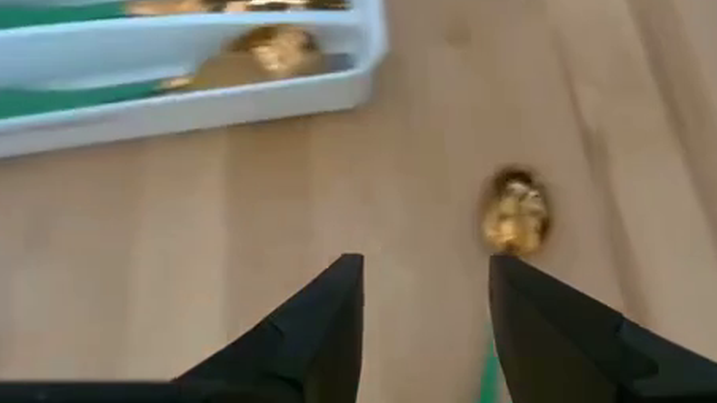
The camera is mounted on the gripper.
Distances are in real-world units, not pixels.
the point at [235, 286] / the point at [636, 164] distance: 20.9 cm
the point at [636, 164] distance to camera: 25.2 cm
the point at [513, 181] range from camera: 25.6 cm
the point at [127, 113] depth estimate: 24.7 cm
